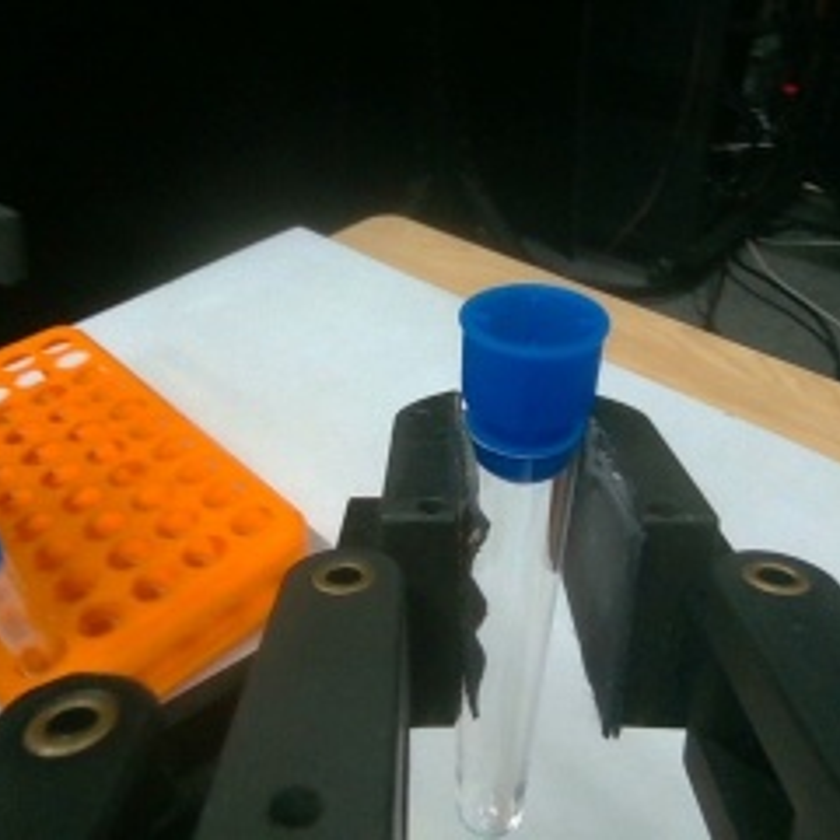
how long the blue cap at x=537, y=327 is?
2.0 cm

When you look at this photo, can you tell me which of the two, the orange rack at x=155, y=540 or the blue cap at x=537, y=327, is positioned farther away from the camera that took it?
the orange rack

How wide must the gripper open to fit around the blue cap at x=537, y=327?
1.3 cm

